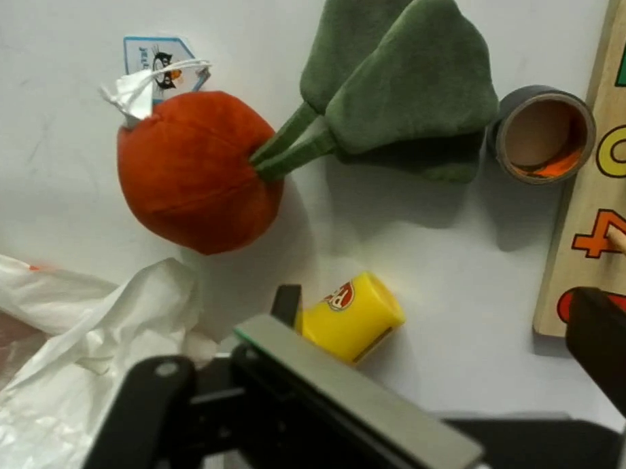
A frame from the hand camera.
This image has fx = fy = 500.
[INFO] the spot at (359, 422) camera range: 81 mm
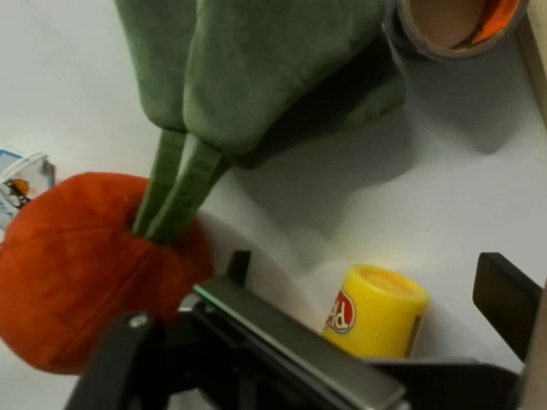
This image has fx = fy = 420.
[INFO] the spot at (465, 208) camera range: 194 mm
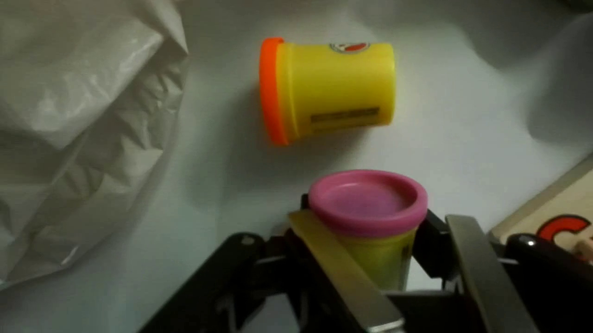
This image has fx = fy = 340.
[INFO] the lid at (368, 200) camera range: 146 mm
